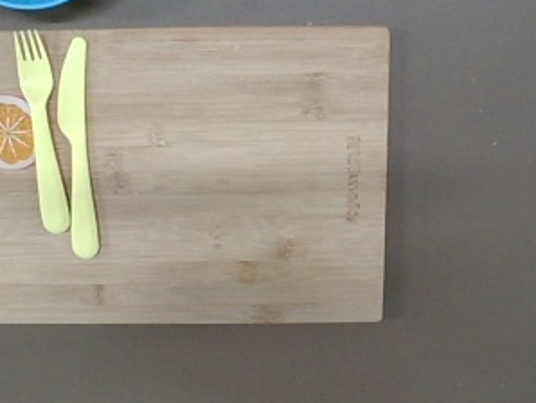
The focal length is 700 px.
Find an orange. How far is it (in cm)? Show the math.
Position in the image: (2, 123)
Edges: (3, 96), (3, 168)
Span in the image = 168 − 96 = 72 px
Actual span ≈ 5.6 cm
Depth = focal length × actual span ÷ span in the image = 700 × 5.6 ÷ 72 = 54.4 cm
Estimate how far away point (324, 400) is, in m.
0.597
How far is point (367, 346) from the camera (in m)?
0.587
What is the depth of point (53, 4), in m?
0.483
